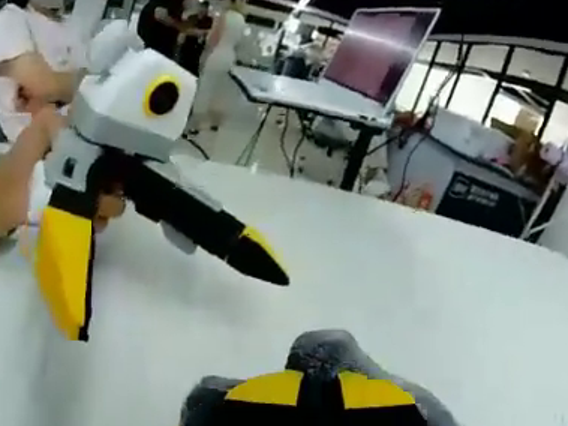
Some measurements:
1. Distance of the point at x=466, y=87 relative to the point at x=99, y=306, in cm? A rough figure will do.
roughly 524 cm
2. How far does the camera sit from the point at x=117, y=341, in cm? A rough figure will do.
It's roughly 18 cm from the lens.
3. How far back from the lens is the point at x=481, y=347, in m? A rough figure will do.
Approximately 0.26 m.
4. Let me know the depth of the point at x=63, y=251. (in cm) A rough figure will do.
It's roughly 10 cm from the lens.
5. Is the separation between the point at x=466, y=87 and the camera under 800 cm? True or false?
true
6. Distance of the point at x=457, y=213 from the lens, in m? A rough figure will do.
The point at x=457, y=213 sits about 1.99 m away.
